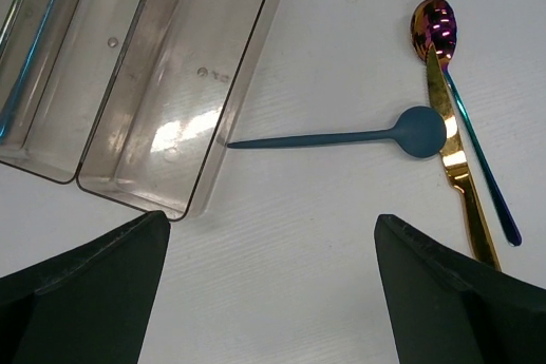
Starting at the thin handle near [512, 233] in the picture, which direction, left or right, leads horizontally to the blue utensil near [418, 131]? Left.
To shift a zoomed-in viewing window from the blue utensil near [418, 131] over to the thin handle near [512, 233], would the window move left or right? Right.
